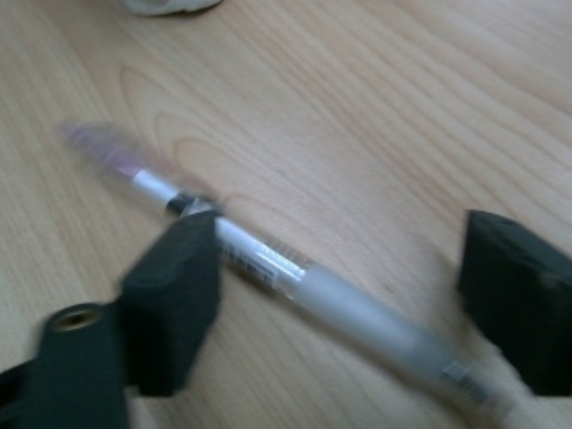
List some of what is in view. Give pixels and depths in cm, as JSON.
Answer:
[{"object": "pen", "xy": [288, 269], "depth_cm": 10.3}]

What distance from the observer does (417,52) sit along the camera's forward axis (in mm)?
152

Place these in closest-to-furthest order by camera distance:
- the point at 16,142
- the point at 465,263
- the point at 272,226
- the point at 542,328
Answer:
the point at 542,328 → the point at 465,263 → the point at 272,226 → the point at 16,142

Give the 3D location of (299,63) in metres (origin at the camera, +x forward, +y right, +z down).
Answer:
(0.152, 0.005, -0.059)

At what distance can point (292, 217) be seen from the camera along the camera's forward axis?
0.117m

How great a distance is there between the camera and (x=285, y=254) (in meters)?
0.107

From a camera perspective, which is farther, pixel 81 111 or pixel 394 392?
pixel 81 111

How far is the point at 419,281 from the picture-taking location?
0.345 ft

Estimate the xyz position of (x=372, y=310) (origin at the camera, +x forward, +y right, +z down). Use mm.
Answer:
(98, 22, 24)

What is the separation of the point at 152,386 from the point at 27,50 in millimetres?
159

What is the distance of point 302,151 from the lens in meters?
0.130

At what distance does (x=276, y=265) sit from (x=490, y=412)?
0.205 ft

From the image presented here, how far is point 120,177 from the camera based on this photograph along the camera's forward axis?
0.128 metres

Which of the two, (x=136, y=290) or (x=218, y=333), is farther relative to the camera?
(x=218, y=333)

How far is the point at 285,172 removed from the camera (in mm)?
126

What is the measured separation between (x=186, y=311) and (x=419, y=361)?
57 millimetres

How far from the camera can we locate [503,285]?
0.237 ft
